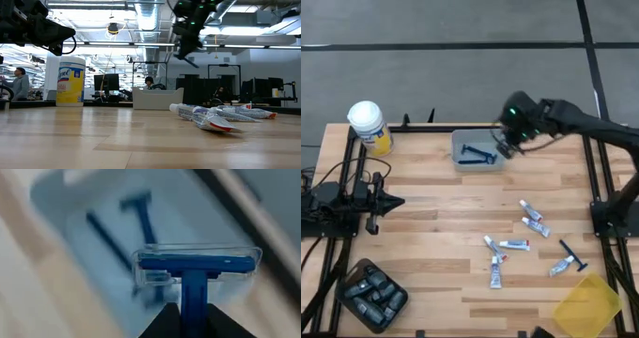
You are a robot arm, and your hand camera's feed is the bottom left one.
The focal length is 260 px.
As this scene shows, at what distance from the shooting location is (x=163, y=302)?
0.304 metres

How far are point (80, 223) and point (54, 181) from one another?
6.3 centimetres

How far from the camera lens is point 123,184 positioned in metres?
0.338

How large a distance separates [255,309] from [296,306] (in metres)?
0.052

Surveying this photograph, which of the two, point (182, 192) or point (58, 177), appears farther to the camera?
point (182, 192)

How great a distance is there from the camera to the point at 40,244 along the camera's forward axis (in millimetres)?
321

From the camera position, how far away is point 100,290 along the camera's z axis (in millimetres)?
308

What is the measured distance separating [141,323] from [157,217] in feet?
0.424

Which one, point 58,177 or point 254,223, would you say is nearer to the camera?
point 58,177

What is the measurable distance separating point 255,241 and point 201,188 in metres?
0.096

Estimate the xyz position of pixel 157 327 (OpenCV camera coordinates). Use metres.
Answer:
(0.002, 0.023, 0.080)

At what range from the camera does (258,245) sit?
12.67 inches

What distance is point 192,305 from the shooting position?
90 mm

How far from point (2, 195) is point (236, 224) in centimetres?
29.0

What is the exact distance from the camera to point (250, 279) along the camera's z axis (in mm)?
313

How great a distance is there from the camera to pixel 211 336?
0.078 meters

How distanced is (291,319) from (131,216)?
230 millimetres

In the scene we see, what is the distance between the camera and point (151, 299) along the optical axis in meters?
0.305

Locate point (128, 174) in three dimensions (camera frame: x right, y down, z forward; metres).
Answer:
(-0.027, -0.098, 0.335)

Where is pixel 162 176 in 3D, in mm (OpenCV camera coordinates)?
(16, -97, 337)
